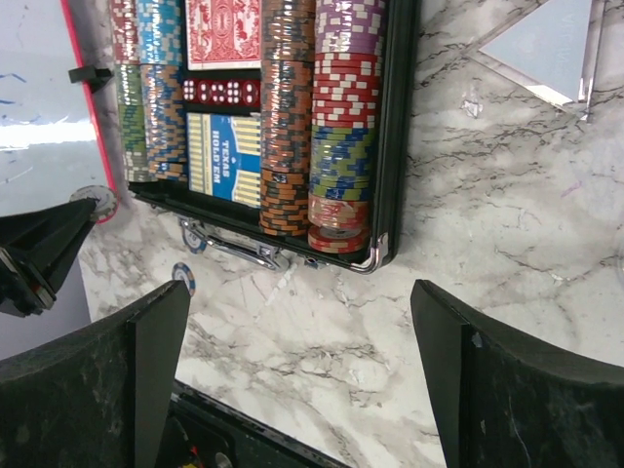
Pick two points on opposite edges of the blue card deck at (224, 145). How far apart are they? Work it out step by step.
Real size ≈ 6.4 cm
Edges: (224, 115), (224, 198)
Size in the image = 198 − 115 = 83 px
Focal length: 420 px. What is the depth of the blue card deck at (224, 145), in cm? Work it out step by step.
Distance from the camera = focal length × real size / size in the image = 420 × 6.4 / 83 = 32.4 cm
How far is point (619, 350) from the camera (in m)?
0.208
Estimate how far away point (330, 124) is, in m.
0.233
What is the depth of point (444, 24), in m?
0.229
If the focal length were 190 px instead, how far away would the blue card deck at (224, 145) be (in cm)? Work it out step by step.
Distance from the camera = focal length × real size / size in the image = 190 × 6.4 / 83 = 14.7 cm
